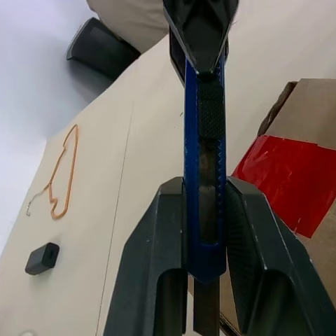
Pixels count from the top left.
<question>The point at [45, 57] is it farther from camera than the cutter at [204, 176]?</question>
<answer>Yes.</answer>
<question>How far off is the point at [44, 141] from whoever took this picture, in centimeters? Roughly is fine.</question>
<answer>80</answer>
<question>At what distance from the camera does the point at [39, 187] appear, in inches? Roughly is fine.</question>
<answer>26</answer>
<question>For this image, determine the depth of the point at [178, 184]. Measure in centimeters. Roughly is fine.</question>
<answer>8</answer>
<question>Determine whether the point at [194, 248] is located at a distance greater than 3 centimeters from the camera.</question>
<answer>Yes.</answer>
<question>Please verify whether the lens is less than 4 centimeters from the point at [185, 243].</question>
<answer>No.</answer>
